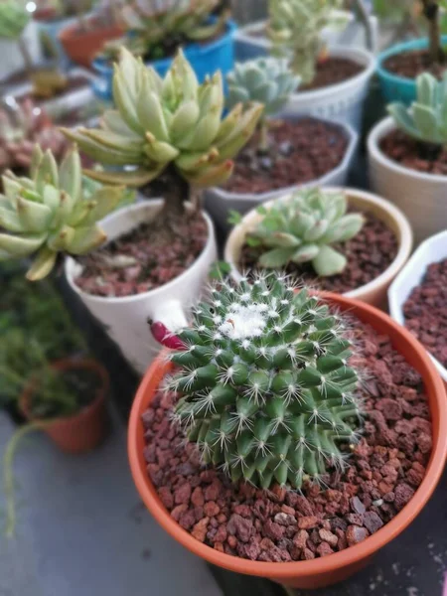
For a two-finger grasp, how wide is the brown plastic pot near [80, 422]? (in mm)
80mm or so.

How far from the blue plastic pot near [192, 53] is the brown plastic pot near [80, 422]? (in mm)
Close to 321mm.

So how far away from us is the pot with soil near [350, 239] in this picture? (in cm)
Somewhere near 50.3cm.

